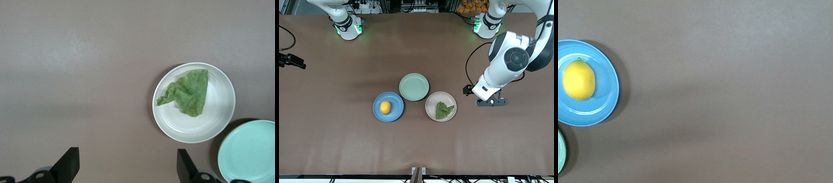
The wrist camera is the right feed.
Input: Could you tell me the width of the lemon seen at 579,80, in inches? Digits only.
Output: 2.7
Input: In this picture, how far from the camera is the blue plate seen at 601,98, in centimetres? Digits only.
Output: 57.2
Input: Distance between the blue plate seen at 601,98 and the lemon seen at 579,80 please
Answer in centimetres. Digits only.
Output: 7.5
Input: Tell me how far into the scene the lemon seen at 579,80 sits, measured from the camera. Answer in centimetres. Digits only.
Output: 50.8
